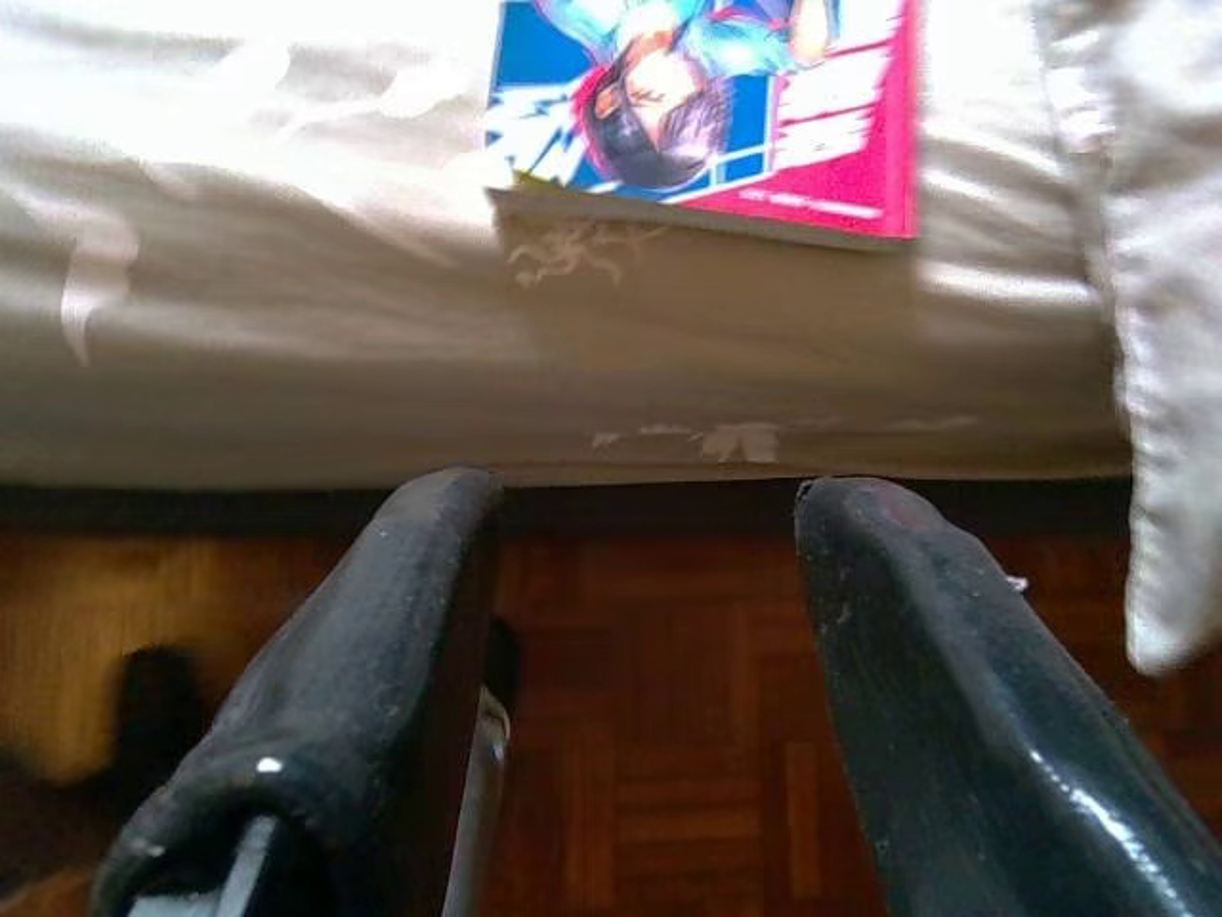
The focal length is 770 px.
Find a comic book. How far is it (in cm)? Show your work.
Pixel: (745, 115)
Edges: (485, 123), (911, 123)
Span in the image = 911 − 485 = 426 px
True span ≈ 14.1 cm
Distance = focal length × true span ÷ span in the image = 770 × 14.1 ÷ 426 = 25.5 cm
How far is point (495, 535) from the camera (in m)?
0.09
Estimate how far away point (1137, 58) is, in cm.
24.3
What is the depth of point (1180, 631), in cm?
24.8
